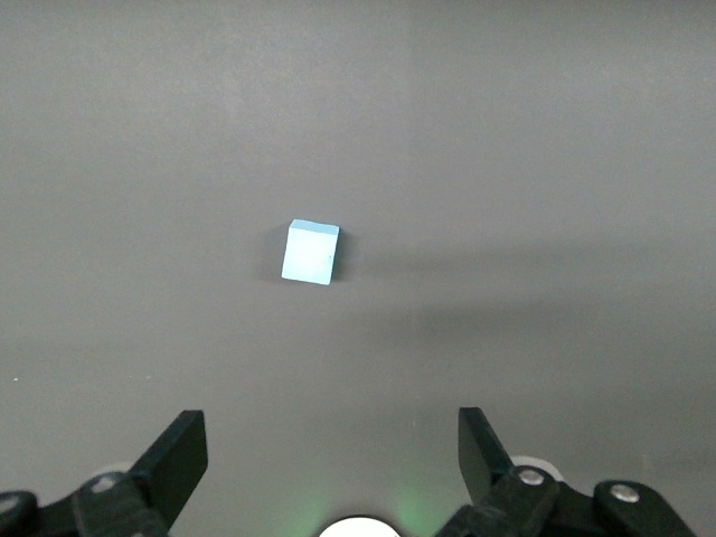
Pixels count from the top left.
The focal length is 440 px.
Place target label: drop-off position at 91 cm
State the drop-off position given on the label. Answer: 91 cm
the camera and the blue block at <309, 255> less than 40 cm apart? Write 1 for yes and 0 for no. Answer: 0
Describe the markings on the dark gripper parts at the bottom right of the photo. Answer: round silver screw heads
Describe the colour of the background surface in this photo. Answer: plain grey
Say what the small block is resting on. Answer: a grey surface
